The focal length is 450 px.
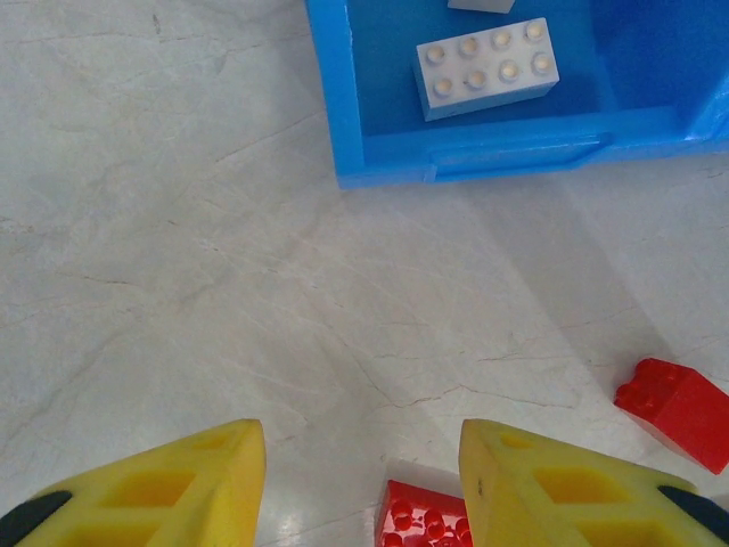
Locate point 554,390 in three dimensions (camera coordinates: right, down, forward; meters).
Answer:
(0.102, 0.060, 0.232)

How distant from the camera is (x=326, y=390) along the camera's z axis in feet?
0.767

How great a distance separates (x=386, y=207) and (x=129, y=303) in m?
0.146

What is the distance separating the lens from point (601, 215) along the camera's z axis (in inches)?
9.18

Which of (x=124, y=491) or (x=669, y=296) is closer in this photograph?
(x=124, y=491)

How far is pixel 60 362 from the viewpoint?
236 mm

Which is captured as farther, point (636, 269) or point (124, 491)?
point (636, 269)

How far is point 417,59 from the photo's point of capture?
21.8 centimetres

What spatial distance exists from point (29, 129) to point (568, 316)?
30.5 centimetres

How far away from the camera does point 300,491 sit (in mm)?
233

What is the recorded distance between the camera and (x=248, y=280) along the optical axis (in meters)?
0.236

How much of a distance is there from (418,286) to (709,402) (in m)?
0.141

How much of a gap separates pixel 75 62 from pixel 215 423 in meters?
0.208

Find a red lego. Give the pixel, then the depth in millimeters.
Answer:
(428, 519), 213 millimeters

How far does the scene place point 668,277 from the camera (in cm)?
23.2

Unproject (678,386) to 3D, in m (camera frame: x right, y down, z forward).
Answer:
(0.145, 0.051, 0.201)

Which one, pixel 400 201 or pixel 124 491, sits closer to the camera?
pixel 124 491

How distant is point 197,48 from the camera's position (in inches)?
9.37
